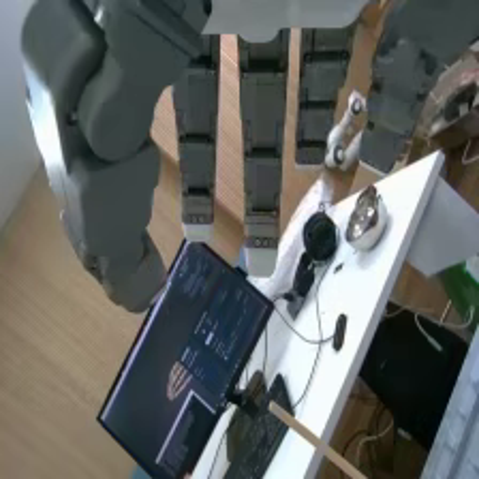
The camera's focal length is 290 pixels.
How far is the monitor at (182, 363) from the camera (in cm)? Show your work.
Real span ≈ 32.6 cm
Edge pixels: (136, 340), (233, 389)
Span in pixels = √((233 - 136)² + (389 - 340)²) = 109 px
Depth = focal length × real span / span in pixels = 290 × 32.6 / 109 = 86.7 cm
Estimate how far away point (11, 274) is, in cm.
238.3
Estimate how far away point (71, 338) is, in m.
2.42
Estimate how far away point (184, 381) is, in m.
0.90
